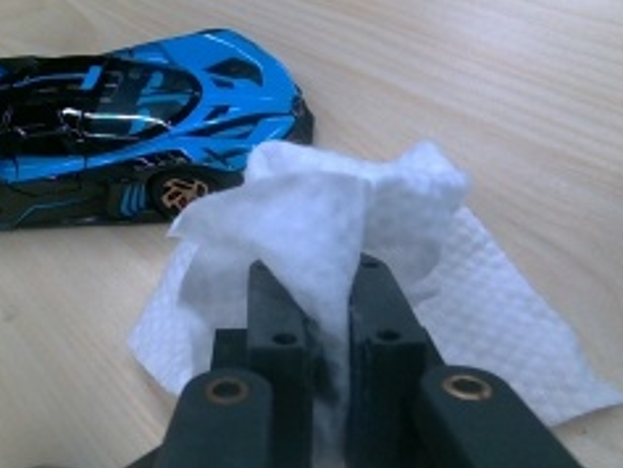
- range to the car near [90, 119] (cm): 17.3
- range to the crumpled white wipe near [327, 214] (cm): 8.5
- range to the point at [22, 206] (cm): 17.5
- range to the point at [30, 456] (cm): 13.2
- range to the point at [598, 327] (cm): 13.3
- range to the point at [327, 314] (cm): 8.4
